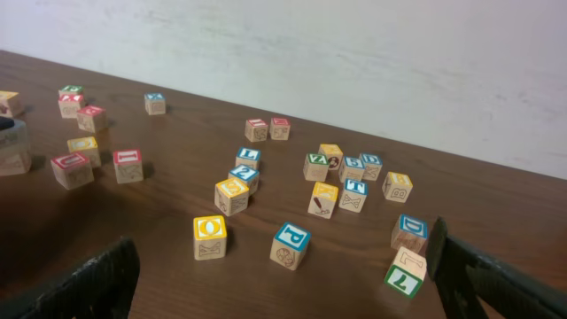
Q: If the picture were reflected across its vertical centre line, is the numbered cube at (408, 267) then to the left or right of the red-lettered cube at (128, 169)?
a) left
b) right
A: a
Q: With x increasing toward the image's left edge, which of the red-lettered cube at (128, 169) or the block at (292, 237) has the larger x?
a) the red-lettered cube
b) the block
A: a
Q: From the viewpoint of someone looking back toward the camera, is the numbered cube at (408, 267) left of the block at (292, 237)?
a) no
b) yes
A: b
Q: If you scatter-plot the objects' pixel coordinates on matplotlib's default y-up axes without inverting them, which of the numbered cube at (408, 267) or the red-lettered cube at (128, 169) is plotted lower?
a) the red-lettered cube
b) the numbered cube
A: a
